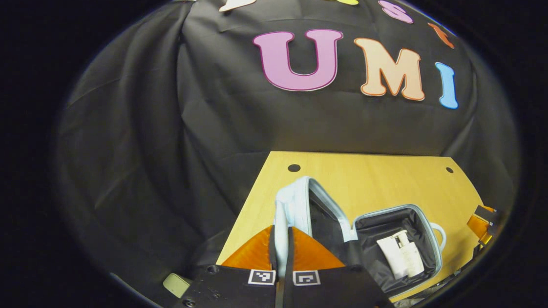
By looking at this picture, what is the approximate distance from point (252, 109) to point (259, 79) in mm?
152

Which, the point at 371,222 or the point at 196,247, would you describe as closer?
the point at 371,222

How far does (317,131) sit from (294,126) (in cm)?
10.4

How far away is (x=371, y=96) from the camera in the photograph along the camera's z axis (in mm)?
495

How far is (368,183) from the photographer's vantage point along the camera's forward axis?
0.50 meters

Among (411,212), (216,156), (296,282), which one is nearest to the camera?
(296,282)

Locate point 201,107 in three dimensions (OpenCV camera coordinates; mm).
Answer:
(-339, -251, 645)

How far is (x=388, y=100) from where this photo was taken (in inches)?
18.89

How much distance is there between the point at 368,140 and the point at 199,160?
32.72 inches

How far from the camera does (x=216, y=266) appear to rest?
60mm

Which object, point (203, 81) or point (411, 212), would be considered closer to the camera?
point (411, 212)

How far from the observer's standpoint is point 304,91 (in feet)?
1.80

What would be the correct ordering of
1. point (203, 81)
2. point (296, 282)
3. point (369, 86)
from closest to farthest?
point (296, 282), point (369, 86), point (203, 81)

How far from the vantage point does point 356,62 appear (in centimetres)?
42.4

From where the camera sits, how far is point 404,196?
39.6 centimetres

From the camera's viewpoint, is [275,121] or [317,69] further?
[275,121]

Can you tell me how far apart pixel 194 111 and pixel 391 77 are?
0.87m

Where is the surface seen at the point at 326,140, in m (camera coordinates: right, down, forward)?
(0.236, -0.073, 0.677)

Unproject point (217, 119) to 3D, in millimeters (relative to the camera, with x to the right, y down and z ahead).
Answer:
(-270, -185, 691)

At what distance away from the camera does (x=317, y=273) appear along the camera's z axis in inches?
2.17

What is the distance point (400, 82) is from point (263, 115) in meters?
0.62

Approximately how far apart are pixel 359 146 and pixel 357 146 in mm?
11

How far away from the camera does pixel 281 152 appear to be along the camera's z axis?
775 millimetres
